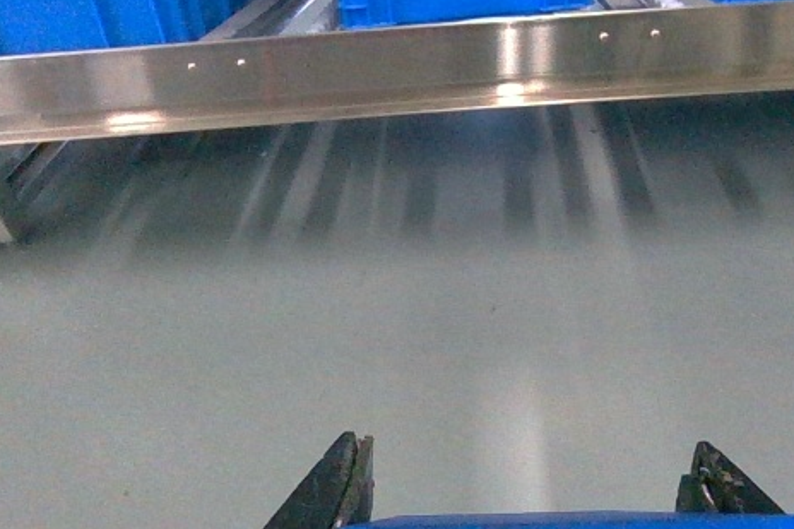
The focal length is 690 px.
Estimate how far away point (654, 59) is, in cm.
79.5
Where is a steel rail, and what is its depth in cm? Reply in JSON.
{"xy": [430, 55], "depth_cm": 78.9}
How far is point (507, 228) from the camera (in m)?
1.123
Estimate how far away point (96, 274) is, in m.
1.104
